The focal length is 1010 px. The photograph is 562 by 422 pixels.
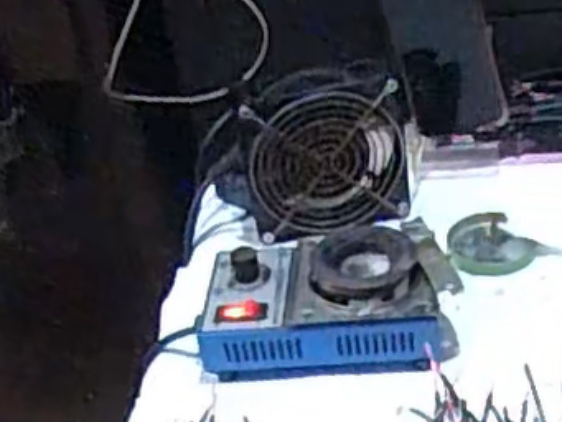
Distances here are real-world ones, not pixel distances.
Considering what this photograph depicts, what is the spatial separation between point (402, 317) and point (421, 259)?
4.3cm

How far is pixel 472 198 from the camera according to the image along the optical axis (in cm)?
76.2

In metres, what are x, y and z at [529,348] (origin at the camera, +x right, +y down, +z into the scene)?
(0.158, 0.087, 0.628)

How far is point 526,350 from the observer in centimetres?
62.8

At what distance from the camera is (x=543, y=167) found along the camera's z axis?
0.77 metres

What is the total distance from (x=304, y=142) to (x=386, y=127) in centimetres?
6.2

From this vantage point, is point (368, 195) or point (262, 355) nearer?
point (262, 355)

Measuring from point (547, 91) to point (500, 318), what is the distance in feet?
0.84

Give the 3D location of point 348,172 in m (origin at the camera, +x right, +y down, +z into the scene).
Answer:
(0.051, -0.029, 0.754)

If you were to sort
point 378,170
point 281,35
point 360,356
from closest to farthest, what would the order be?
point 360,356 → point 378,170 → point 281,35

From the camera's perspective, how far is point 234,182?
2.699 feet

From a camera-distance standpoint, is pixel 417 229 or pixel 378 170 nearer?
pixel 417 229

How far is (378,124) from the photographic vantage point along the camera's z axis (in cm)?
74.7

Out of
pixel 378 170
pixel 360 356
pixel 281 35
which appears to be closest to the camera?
pixel 360 356

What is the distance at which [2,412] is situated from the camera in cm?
115.3

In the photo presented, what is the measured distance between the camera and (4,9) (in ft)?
2.96

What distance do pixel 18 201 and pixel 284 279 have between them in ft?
1.34

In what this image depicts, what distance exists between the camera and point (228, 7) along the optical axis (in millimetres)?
860

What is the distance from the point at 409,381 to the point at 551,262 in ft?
0.62

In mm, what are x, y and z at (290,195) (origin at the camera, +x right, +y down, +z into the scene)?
(8, -11, 752)

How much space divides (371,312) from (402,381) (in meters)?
0.06

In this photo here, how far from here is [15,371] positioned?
3.619 feet

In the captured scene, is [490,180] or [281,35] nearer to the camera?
[490,180]
